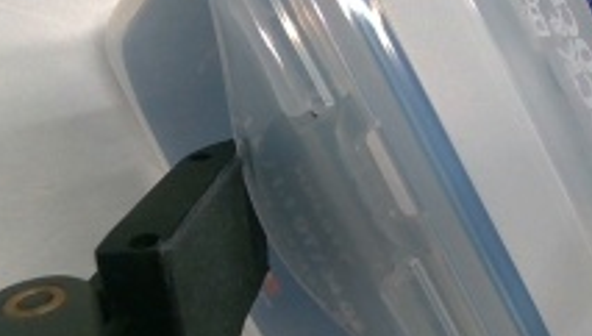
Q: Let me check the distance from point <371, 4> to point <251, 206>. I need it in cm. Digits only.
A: 3.6
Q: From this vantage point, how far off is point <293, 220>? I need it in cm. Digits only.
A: 8.7
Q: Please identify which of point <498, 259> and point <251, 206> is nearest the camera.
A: point <498, 259>
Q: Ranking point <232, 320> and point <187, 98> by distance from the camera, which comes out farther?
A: point <187, 98>
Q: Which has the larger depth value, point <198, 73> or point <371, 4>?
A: point <198, 73>
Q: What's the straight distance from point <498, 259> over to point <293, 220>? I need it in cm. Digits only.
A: 3.0
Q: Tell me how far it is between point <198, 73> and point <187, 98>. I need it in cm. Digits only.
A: 0.7
